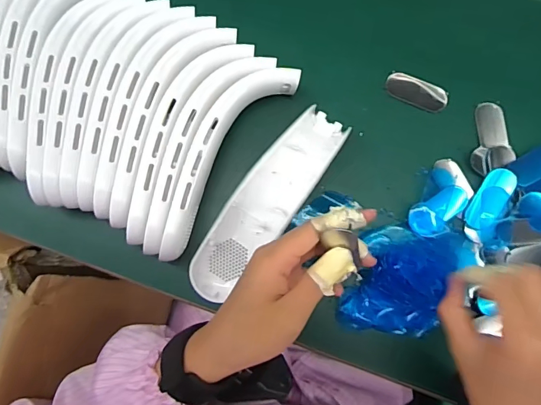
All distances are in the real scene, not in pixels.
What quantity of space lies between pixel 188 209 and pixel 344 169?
15.1 centimetres

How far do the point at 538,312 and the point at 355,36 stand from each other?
28.5 cm

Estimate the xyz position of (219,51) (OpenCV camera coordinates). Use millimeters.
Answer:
(-45, -134, 388)

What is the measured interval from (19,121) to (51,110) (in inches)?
1.13

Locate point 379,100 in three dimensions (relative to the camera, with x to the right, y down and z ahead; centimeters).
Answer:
(10.3, -9.7, 41.8)

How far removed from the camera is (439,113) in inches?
16.36

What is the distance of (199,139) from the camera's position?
0.372 metres

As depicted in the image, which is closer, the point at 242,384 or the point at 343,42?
the point at 242,384

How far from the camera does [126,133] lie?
375 millimetres

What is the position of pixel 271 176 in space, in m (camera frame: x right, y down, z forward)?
(0.001, -0.023, 0.384)

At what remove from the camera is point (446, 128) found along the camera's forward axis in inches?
16.25

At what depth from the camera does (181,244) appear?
0.380 m

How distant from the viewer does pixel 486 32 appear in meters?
0.415

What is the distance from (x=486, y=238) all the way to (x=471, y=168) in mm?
65

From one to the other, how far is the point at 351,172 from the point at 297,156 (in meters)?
0.060

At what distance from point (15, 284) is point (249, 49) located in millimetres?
294

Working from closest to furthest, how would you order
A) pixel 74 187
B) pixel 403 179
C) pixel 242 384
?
pixel 242 384 → pixel 74 187 → pixel 403 179

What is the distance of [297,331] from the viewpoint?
0.958 feet

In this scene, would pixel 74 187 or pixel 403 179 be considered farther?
pixel 403 179

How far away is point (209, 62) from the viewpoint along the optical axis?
0.382 meters

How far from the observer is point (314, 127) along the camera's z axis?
39.9cm

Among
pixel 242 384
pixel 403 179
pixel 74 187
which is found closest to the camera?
pixel 242 384

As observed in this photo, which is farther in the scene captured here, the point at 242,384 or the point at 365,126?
the point at 365,126
